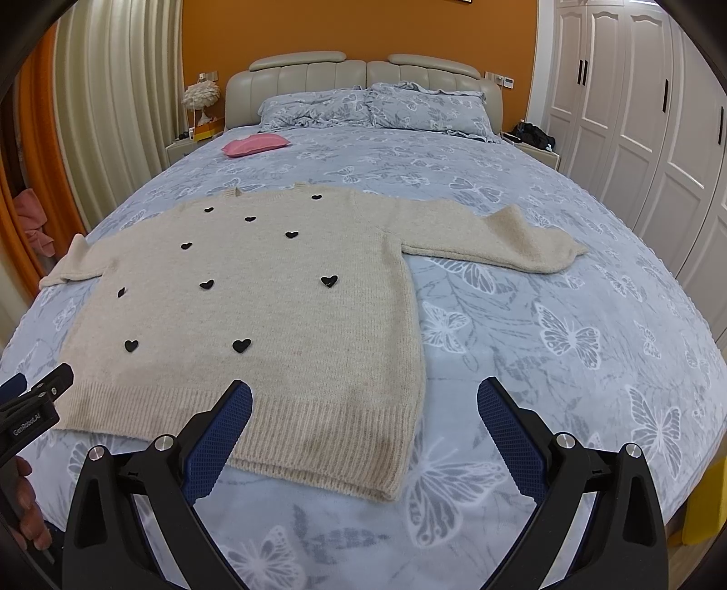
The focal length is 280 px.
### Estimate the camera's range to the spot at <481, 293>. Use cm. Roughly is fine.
About 33 cm

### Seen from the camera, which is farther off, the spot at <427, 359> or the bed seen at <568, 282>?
The bed seen at <568, 282>

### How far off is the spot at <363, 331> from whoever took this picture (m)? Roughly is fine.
About 0.28 m

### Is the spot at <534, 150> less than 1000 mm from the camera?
Nope

